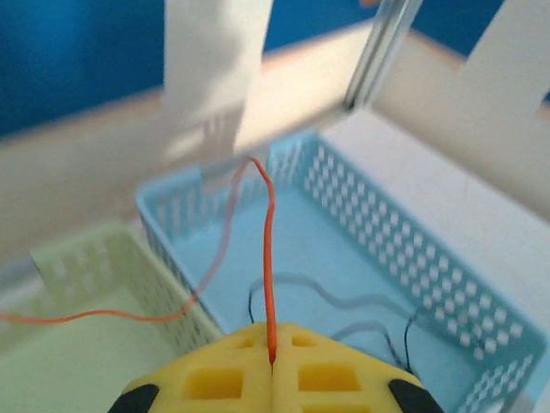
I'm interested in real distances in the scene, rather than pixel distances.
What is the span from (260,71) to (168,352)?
297 millimetres

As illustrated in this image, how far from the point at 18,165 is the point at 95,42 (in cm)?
10.3

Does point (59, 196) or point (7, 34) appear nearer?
point (7, 34)

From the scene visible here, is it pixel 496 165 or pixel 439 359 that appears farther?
pixel 496 165

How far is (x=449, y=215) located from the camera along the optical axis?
49.2 centimetres

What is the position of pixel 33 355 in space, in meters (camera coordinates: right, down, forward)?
(-0.179, 0.110, 0.267)

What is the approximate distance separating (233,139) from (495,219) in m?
0.372

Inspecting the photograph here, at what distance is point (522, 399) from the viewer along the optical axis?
0.821 feet

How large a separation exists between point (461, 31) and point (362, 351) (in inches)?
17.91

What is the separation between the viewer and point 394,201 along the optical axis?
0.358 meters

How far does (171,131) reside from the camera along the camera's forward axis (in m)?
0.358

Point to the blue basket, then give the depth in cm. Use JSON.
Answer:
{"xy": [418, 263], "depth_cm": 36.2}

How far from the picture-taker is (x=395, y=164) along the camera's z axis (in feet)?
1.776

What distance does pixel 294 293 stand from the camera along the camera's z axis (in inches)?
13.93

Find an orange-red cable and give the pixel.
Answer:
(267, 253)

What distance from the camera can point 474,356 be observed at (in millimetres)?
340

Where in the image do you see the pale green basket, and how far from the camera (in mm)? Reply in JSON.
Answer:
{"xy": [89, 263], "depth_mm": 270}

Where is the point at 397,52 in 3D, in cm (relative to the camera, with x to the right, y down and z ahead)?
(19.3, -24.3, 58.2)

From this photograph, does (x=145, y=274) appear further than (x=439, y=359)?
No

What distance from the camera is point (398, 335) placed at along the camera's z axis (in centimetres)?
34.9
